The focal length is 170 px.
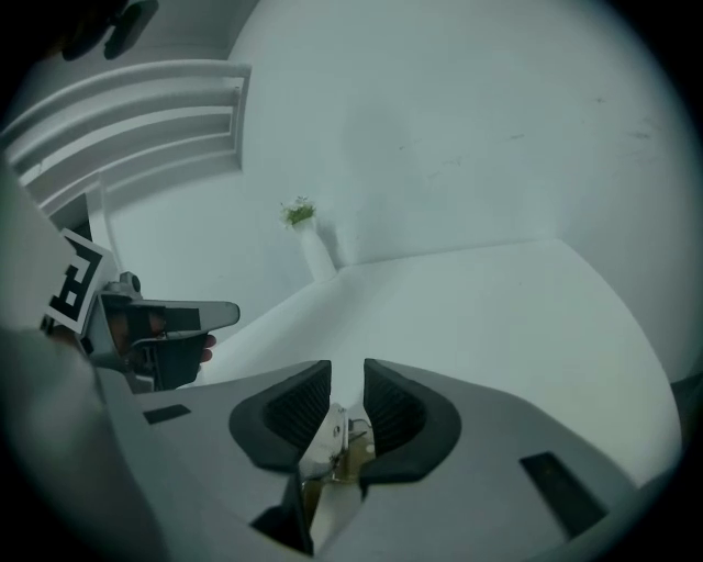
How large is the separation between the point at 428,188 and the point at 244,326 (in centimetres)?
117.2

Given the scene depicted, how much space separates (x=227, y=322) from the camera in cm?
14.2

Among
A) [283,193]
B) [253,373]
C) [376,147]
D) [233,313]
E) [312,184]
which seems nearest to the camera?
[233,313]

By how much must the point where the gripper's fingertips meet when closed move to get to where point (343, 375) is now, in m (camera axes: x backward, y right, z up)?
(-0.095, -0.005, -0.077)

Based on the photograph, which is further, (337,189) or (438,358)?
(337,189)

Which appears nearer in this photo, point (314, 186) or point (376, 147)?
point (376, 147)

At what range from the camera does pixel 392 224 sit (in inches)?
19.57

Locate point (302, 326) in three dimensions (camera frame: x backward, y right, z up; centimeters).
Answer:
(-35.8, -11.2, -11.0)

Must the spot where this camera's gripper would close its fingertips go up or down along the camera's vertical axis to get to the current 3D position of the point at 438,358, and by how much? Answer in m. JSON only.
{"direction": "down", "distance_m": 0.042}

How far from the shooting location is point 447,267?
1.146ft

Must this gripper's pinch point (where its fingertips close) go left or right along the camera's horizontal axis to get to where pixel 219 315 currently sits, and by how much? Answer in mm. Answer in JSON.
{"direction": "left", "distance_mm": 123}

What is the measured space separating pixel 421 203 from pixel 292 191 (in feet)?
1.913

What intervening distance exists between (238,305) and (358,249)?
83.3 cm

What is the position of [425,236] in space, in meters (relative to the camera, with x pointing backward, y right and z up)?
(-0.448, 0.212, 0.119)

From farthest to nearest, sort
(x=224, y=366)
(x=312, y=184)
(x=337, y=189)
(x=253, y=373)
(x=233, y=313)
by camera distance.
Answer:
(x=312, y=184) > (x=337, y=189) > (x=224, y=366) > (x=253, y=373) > (x=233, y=313)

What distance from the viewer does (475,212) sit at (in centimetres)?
33.9

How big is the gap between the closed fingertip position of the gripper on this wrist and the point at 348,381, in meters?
0.115

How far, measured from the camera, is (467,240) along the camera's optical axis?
0.379 metres

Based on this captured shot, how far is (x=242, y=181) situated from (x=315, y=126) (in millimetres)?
775

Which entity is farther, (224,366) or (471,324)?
(224,366)

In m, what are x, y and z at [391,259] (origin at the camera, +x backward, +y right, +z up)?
(-0.557, 0.135, 0.063)

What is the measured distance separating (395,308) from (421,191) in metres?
0.326

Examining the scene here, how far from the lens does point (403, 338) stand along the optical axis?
222 mm

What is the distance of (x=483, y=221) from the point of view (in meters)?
0.333

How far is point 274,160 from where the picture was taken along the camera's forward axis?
26.69 inches

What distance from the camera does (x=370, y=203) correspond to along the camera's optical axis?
509 millimetres

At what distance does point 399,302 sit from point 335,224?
1.484 feet
